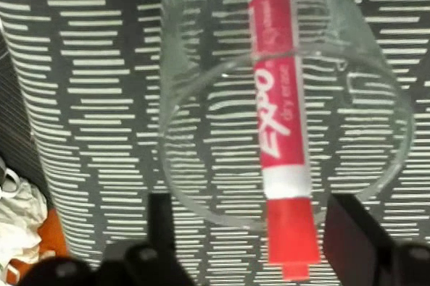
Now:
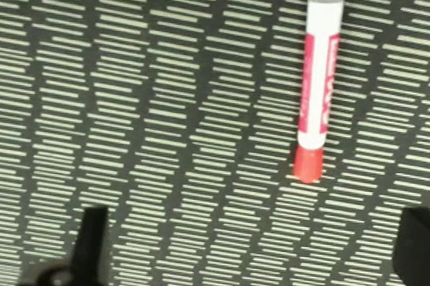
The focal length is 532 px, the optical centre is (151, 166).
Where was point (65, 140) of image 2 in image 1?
hidden
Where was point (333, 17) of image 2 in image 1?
out of view
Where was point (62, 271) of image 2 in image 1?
on the gripper
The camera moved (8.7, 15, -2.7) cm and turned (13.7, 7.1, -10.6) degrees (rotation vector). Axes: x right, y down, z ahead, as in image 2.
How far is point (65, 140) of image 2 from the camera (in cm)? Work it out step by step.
In image 1: hidden, so can't triangulate
Depth ~ 35.8 cm
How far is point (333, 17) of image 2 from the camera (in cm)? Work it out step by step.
In image 1: out of view, so can't triangulate
Depth ~ 29.2 cm
